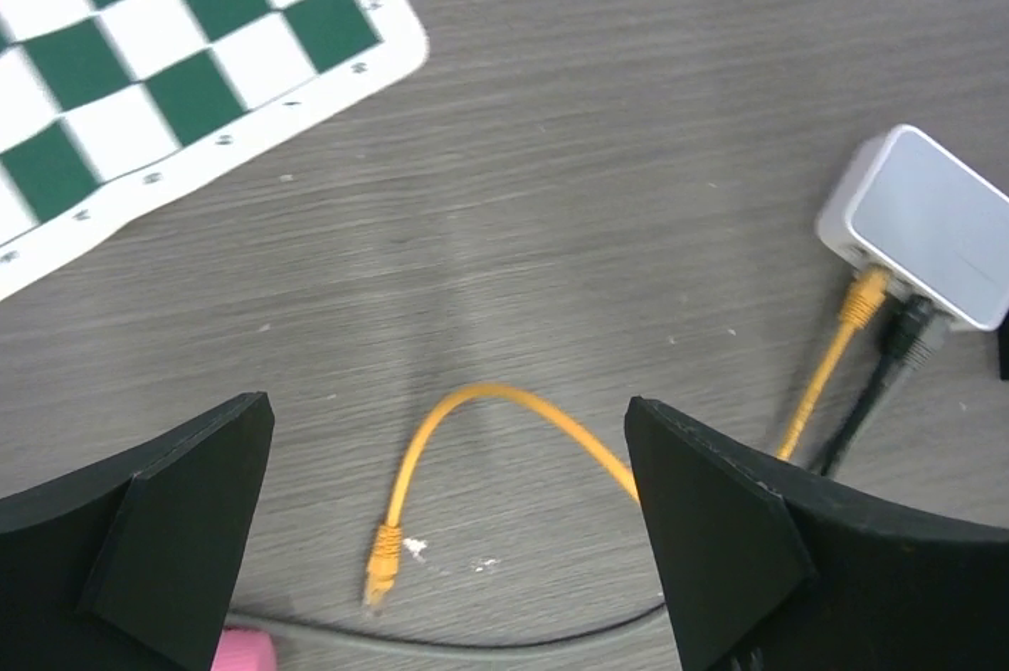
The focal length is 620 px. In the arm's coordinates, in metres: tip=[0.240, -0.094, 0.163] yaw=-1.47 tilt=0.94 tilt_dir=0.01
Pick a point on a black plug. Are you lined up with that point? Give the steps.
Black plug: at (915, 330)
Spot straight below the gripper: (409, 387)
Gap right in the picture ≈ 0.266 m
Gap up in the picture ≈ 0.030 m
Picture right, in the arm's axes = (cos(yaw), sin(yaw)) = (cos(-1.47), sin(-1.47)) = (0.101, -0.995)
Picture up, in the arm's axes = (-sin(yaw), cos(yaw)) = (0.995, 0.101)
Move = gap right * picture right + gap up * picture up = 0.266 * (0.101, -0.995) + 0.030 * (0.995, 0.101) = (0.057, -0.262) m
New position = tip + move = (0.240, -0.094) + (0.057, -0.262) = (0.297, -0.356) m
Length of the move = sqrt(0.057^2 + (-0.262)^2) = 0.268 m
Lined up (within 0.02 m)? 0.268 >= 0.02, so no
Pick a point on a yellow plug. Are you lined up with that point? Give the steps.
Yellow plug: at (865, 294)
Spot straight below the gripper: (409, 387)
Gap right in the picture ≈ 0.237 m
Gap up in the picture ≈ 0.049 m
Picture right, in the arm's axes = (cos(yaw), sin(yaw)) = (cos(-1.47), sin(-1.47)) = (0.101, -0.995)
Picture up, in the arm's axes = (-sin(yaw), cos(yaw)) = (0.995, 0.101)
Move = gap right * picture right + gap up * picture up = 0.237 * (0.101, -0.995) + 0.049 * (0.995, 0.101) = (0.073, -0.231) m
New position = tip + move = (0.240, -0.094) + (0.073, -0.231) = (0.313, -0.325) m
Length of the move = sqrt(0.073^2 + (-0.231)^2) = 0.242 m
Lined up (within 0.02 m)? 0.242 >= 0.02, so no
